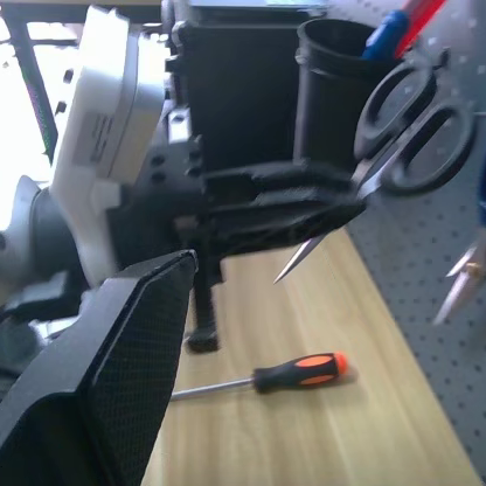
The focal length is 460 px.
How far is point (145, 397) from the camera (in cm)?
7.6
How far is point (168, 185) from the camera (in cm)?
18.1
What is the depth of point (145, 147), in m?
0.149
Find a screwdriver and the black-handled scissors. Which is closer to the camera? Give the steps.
Screwdriver: at (324, 367), depth ≈ 41.4 cm
Black-handled scissors: at (411, 127), depth ≈ 19.7 cm
Compare the depths: 19.7 < 41.4
Closer to the camera: black-handled scissors
